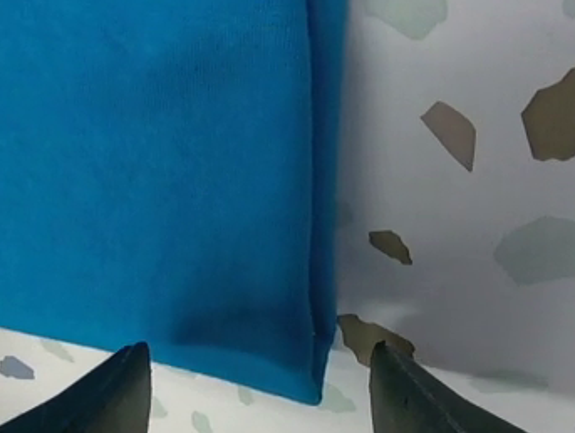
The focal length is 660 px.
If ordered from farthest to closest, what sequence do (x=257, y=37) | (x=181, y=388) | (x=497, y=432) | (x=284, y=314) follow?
(x=181, y=388)
(x=284, y=314)
(x=257, y=37)
(x=497, y=432)

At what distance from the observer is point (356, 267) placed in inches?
5.68

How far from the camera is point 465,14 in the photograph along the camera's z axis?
0.360 feet

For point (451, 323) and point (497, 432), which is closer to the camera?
point (497, 432)

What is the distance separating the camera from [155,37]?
4.70 inches

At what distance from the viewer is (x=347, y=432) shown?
0.570ft

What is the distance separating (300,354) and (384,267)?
26mm

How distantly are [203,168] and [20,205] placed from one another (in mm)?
48

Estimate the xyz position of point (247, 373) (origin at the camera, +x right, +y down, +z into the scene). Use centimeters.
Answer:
(-0.9, 3.7, 15.2)

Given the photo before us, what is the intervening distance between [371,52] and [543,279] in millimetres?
54

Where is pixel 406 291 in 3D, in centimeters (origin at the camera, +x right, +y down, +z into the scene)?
(2.6, 1.6, 14.2)

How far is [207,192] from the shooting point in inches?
5.18

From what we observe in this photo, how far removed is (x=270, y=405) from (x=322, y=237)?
0.069m

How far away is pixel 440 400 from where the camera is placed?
0.105m

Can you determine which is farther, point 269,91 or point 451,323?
point 451,323

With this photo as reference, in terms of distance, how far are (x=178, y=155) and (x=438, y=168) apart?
0.162 ft

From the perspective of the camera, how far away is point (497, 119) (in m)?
0.116

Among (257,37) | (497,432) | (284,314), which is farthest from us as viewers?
(284,314)

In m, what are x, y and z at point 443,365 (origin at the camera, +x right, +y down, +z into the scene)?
(0.035, 0.034, 0.149)

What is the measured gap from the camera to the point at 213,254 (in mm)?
138

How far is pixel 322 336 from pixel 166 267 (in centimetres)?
3.7

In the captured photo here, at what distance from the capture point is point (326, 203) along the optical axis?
130 mm

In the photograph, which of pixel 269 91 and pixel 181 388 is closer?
pixel 269 91
